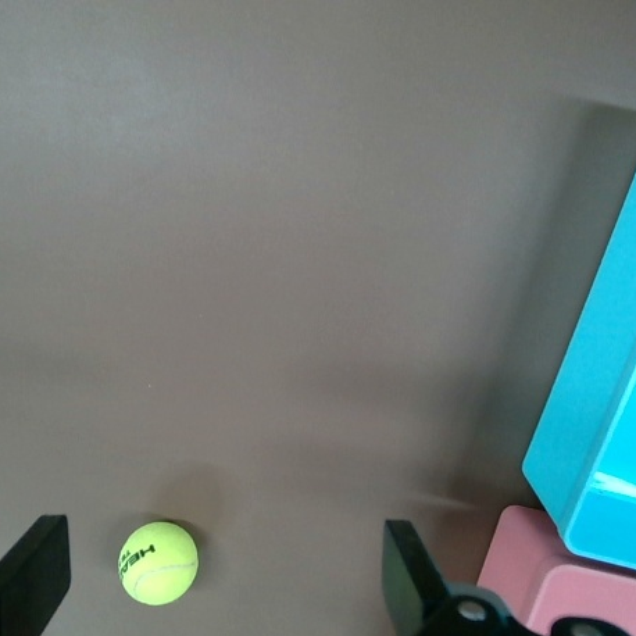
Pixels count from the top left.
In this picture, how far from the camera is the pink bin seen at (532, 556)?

39.3 cm

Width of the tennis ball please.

6.2 cm

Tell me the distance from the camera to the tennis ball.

42.4 cm

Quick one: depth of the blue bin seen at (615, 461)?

45.1 cm

